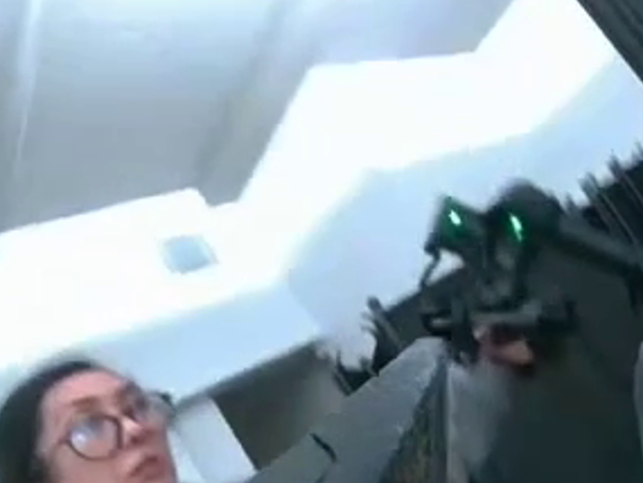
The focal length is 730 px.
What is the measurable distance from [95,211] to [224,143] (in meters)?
0.709

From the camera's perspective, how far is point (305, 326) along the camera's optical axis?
4.017 metres

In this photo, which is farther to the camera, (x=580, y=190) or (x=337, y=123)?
(x=337, y=123)

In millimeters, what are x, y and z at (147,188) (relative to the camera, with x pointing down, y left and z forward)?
(-273, 855, 4012)

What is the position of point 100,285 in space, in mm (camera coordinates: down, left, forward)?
(207, 1013, 3765)

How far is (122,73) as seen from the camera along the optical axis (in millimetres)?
3220

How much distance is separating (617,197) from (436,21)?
4.741 feet

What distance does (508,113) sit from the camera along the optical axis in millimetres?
3566

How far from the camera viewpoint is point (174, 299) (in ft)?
12.655

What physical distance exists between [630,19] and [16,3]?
2.378 meters

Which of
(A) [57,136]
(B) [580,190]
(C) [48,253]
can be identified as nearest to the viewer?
(B) [580,190]

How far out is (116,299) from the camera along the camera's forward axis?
375.5 cm

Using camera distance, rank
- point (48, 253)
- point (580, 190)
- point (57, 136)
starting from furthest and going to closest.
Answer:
point (48, 253) > point (57, 136) > point (580, 190)

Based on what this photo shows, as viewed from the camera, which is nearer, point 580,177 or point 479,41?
point 580,177

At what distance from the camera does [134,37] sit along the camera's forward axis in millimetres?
3073

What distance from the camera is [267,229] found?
410.7cm

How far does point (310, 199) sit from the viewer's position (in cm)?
382.1

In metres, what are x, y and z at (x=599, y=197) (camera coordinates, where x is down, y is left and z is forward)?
(-0.179, -1.110, 2.785)

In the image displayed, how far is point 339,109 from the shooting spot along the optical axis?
358.4 centimetres

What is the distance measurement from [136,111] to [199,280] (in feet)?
3.079

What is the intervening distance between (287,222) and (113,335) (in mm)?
992

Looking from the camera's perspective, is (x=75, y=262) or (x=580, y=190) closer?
(x=580, y=190)

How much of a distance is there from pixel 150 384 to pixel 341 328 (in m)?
0.939
